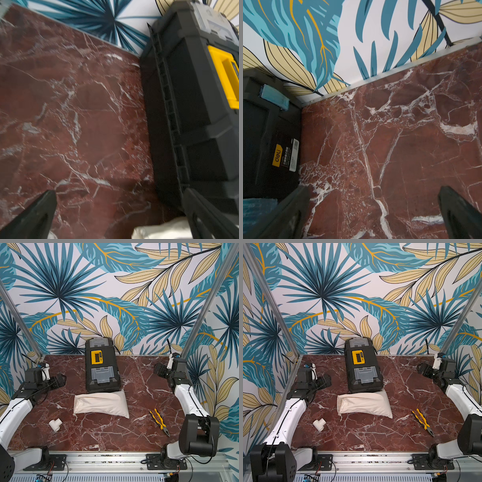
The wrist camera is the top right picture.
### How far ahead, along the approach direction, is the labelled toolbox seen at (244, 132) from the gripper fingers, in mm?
169 millimeters.

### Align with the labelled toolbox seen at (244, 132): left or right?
Left.

